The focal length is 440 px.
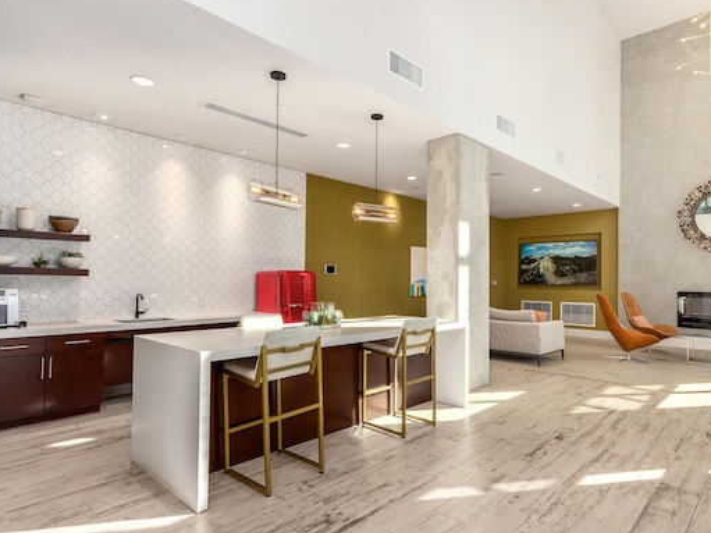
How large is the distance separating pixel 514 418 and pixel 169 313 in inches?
170

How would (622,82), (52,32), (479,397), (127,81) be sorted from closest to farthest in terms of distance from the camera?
(52,32)
(127,81)
(479,397)
(622,82)

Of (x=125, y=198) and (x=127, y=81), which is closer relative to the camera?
(x=127, y=81)

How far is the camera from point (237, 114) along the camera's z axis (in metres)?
4.80

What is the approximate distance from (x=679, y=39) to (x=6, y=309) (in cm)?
1201

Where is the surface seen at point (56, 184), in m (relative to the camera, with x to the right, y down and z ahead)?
(-3.16, -0.86, 4.99)

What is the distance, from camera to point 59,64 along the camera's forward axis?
3.78 meters

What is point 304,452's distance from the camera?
3.47 m

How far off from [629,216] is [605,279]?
1483 millimetres

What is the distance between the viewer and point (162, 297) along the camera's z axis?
226 inches

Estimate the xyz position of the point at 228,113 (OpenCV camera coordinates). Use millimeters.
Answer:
(-1290, -1572, 4739)

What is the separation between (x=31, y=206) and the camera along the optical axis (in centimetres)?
483

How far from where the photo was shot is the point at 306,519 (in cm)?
249

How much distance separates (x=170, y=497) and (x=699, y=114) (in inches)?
426

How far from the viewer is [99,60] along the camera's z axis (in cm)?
367

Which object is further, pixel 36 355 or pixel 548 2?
pixel 548 2

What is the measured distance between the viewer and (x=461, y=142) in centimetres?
517

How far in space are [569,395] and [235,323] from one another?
4.25 m

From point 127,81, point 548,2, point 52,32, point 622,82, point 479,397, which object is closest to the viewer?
point 52,32

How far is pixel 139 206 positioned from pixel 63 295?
4.25 feet

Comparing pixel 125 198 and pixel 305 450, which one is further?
pixel 125 198

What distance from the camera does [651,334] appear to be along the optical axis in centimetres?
754

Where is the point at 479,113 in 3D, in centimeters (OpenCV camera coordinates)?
(152, -186, 538)
